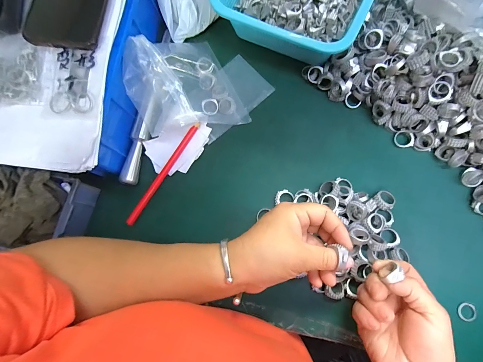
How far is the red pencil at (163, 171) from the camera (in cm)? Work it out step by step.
Opposite edges: (197, 124), (127, 225)
True size across the line of sight ≈ 16.4 cm
Size in pixels = √((197 − 127)² + (225 − 124)²) = 123 px
Focal length ≈ 260 px
Distance from the camera = focal length × true size / size in pixels = 260 × 16.4 / 123 = 34.7 cm
